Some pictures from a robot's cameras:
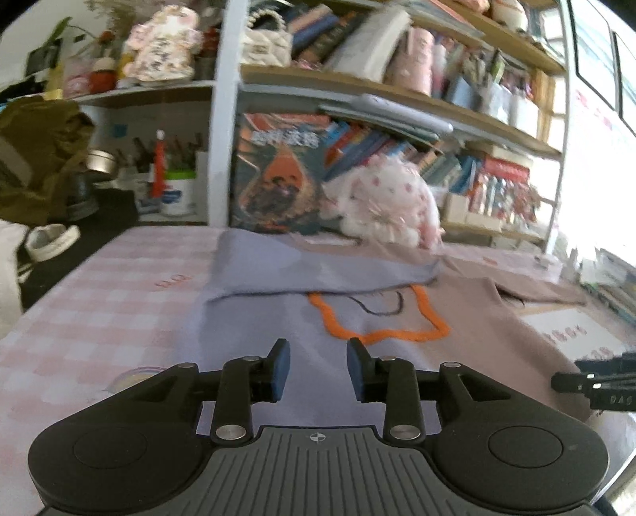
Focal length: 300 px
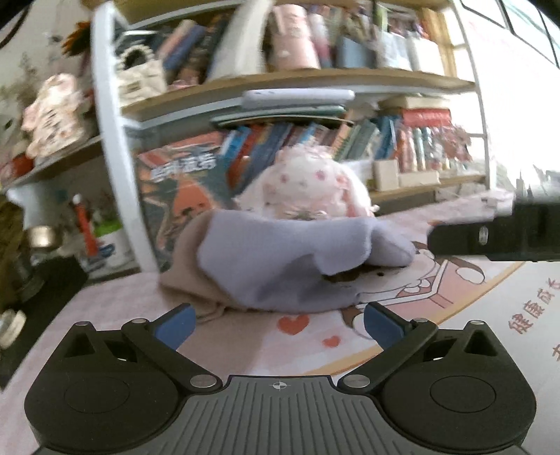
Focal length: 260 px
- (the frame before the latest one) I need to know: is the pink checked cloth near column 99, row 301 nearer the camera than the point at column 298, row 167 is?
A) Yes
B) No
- A) Yes
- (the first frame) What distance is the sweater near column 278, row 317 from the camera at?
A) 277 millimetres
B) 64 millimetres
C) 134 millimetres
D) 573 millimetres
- A) 277 millimetres
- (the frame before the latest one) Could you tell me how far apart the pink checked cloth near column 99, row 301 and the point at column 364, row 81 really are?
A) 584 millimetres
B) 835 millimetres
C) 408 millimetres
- A) 584 millimetres
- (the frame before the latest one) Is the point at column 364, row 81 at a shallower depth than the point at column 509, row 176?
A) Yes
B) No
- A) Yes
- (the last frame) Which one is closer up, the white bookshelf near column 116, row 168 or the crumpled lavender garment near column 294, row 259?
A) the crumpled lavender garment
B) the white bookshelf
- A) the crumpled lavender garment
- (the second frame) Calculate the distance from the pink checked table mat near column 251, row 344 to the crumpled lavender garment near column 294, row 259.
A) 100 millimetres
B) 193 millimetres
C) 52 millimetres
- A) 100 millimetres
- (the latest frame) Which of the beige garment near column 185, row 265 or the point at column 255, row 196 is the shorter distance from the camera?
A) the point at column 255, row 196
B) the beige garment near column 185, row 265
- B) the beige garment near column 185, row 265
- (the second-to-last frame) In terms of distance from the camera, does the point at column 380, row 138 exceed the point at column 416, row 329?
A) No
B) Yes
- B) Yes
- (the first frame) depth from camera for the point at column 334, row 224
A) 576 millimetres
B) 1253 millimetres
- A) 576 millimetres
